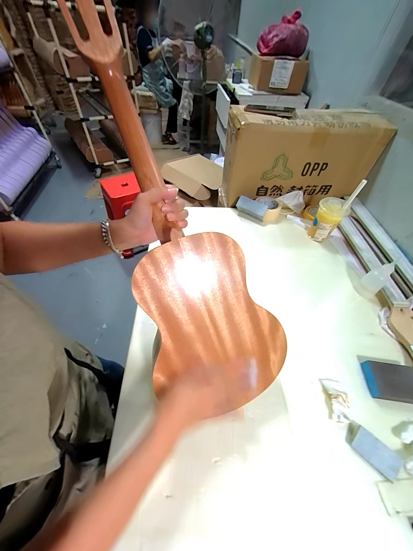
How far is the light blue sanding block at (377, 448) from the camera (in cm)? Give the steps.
Edges: (347, 429), (400, 473)
Real size ≈ 12.1 cm
Apparent size = √((400 - 347)² + (473 - 429)²) = 69 px
Focal length ≈ 210 px
Distance from the camera = focal length × real size / apparent size = 210 × 12.1 / 69 = 36.8 cm
